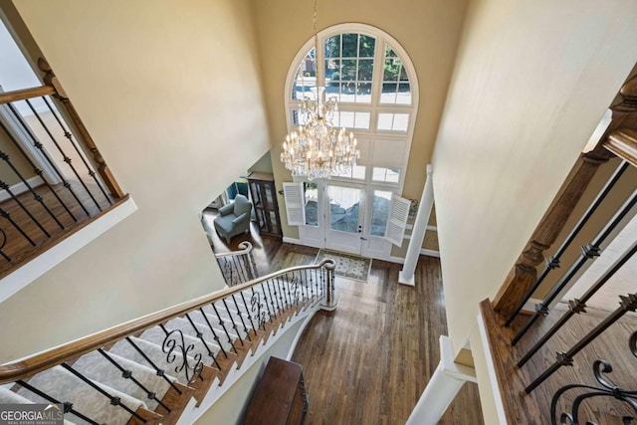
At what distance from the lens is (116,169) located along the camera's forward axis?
2.41 meters

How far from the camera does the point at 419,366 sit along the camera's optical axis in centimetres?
397

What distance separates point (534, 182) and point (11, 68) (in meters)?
3.72

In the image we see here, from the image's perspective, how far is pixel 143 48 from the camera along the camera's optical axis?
8.27 feet

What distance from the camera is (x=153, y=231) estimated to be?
2.84m

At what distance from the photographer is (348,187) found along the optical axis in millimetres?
5598

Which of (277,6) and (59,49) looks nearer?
(59,49)

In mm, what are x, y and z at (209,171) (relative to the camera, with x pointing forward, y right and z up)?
(3633, -1525, 571)

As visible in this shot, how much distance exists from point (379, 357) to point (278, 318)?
77.7 inches

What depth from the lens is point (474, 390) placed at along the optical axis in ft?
12.2

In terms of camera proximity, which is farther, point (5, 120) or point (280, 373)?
point (280, 373)

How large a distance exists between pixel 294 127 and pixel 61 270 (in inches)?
157

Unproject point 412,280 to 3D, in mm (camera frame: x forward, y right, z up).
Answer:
(5457, 1977, -1423)

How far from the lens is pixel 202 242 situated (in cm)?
360

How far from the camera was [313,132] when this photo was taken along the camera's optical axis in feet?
9.75

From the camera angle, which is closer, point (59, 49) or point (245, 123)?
point (59, 49)

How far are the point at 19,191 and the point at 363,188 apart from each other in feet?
15.8

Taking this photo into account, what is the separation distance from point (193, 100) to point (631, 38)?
11.7ft

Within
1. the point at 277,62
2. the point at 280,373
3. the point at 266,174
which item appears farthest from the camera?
the point at 266,174

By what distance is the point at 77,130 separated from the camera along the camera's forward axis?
2119 millimetres

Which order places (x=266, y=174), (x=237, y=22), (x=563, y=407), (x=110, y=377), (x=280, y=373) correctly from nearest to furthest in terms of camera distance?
1. (x=563, y=407)
2. (x=110, y=377)
3. (x=280, y=373)
4. (x=237, y=22)
5. (x=266, y=174)

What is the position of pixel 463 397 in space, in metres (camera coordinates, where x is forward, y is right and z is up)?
(3.63, 2.03, -2.59)

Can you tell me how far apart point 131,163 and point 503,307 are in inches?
125
